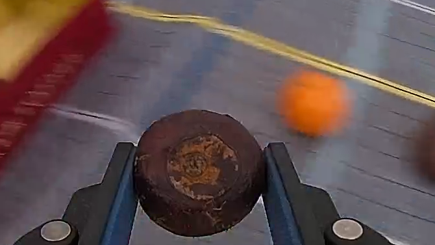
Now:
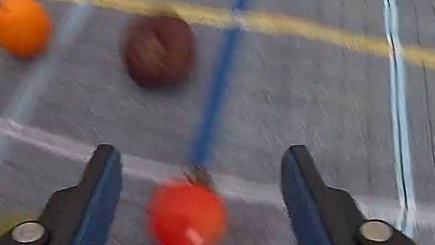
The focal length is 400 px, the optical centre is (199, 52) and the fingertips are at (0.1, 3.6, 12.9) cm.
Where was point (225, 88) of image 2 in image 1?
out of view
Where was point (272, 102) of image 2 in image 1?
out of view
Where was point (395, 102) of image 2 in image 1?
out of view
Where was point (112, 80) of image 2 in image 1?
[400, 169]
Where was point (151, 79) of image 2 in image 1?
out of view
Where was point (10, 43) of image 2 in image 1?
[300, 119]
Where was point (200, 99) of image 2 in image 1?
out of view
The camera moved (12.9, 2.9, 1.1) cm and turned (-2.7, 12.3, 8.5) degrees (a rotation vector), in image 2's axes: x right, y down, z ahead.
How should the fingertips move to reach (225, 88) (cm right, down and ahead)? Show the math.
Match in image 1: out of view, so can't triangulate
Depth by eye ≈ 21.7 cm
Right of the camera = (x − centre x) × depth ÷ focal length = (225 − 199) × 21.7 ÷ 400 = 1.4 cm
Down from the camera = (y − centre y) × depth ÷ focal length = (88 − 52) × 21.7 ÷ 400 = 2.0 cm
From the fingertips = (right, down, depth) − fingertips = (1.4, 2.0, 21.7) − (0.1, 3.6, 12.9) = (1.3, -1.6, 8.8) cm
Between the fingers? no
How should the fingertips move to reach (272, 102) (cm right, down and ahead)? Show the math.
Match in image 1: out of view, so can't triangulate
Depth by eye ≈ 21.0 cm
Right of the camera = (x − centre x) × depth ÷ focal length = (272 − 199) × 21.0 ÷ 400 = 3.8 cm
Down from the camera = (y − centre y) × depth ÷ focal length = (102 − 52) × 21.0 ÷ 400 = 2.6 cm
From the fingertips = (right, down, depth) − fingertips = (3.8, 2.6, 21.0) − (0.1, 3.6, 12.9) = (3.7, -1.0, 8.1) cm
Between the fingers? no
